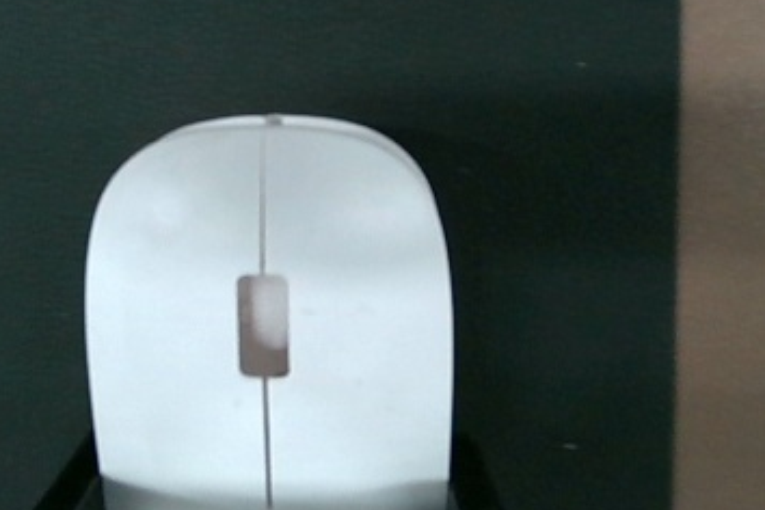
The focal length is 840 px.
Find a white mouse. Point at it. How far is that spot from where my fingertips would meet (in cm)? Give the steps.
Where the fingertips would meet: at (280, 503), depth ≈ 16.4 cm
White mouse: at (271, 275), depth ≈ 12.7 cm
Ahead = object depth - fingertip depth = 12.7 - 16.4 = -3.7 cm
Right of the fingertips ≈ 0.1 cm
Down from the fingertips ≈ -4.9 cm
Distance = √(ahead² + right² + down²) = √((-3.7)² + 0.1² + (-4.9)²) = 6.1 cm
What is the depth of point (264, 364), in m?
0.13
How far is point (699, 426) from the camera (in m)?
0.16
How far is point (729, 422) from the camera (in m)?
0.16
